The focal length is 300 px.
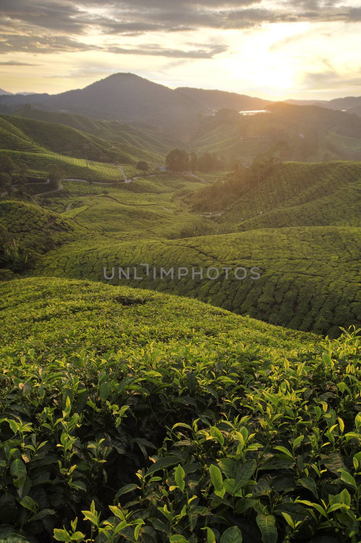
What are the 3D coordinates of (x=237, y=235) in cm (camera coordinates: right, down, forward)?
(636, -401, 3281)

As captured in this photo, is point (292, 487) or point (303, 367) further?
point (303, 367)

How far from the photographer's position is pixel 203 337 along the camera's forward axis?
26.2 feet

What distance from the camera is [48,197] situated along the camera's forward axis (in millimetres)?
70750

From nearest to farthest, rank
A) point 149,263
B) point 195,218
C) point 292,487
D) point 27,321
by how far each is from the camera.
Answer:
point 292,487, point 27,321, point 149,263, point 195,218

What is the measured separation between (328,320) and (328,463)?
15.1 m

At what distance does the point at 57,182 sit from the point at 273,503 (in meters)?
85.4

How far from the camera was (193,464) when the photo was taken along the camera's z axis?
2.62 meters

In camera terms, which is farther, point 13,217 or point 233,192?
point 233,192

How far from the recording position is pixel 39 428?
309 cm

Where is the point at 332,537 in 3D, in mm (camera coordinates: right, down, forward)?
(1099, 1920, 2135)

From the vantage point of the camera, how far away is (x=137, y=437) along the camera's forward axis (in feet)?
11.3

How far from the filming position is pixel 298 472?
2.60 metres

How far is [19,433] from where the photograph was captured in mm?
2947

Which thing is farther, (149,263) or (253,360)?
(149,263)

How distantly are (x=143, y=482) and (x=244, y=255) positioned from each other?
24440mm

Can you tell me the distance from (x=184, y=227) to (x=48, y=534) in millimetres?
46311

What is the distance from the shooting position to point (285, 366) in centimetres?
414

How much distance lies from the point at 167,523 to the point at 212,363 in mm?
2433

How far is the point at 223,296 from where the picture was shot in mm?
20266

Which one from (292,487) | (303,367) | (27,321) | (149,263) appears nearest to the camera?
(292,487)

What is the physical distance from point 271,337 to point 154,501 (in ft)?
27.3

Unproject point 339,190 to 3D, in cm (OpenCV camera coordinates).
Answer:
(2460, -1248, 4584)
